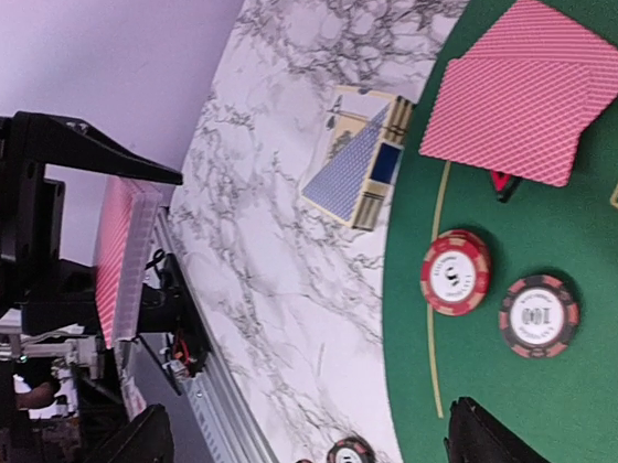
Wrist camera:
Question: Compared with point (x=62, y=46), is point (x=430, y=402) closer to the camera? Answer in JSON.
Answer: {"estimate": true}

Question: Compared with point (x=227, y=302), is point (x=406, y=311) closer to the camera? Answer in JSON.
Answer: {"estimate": true}

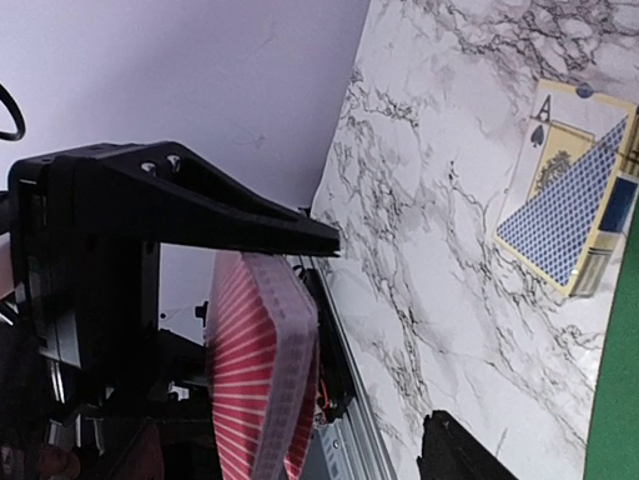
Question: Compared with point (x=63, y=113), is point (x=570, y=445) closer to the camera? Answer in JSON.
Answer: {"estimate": true}

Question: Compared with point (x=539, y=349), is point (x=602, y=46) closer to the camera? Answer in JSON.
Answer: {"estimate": true}

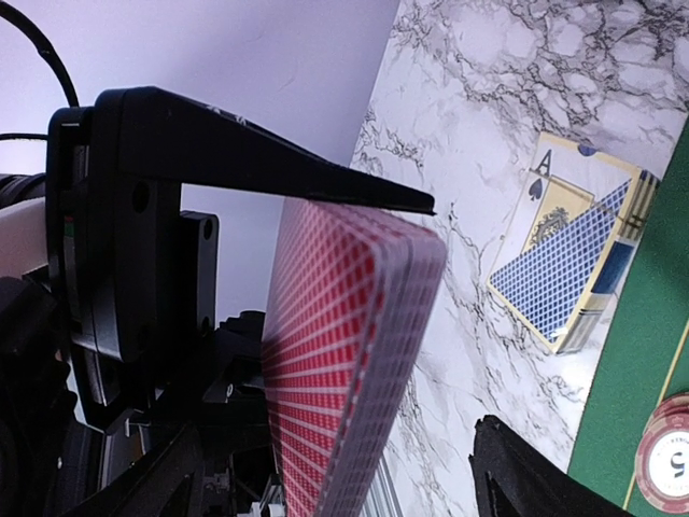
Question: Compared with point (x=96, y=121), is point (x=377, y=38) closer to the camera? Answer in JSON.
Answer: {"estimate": false}

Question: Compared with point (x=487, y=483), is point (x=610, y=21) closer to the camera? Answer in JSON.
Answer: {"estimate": false}

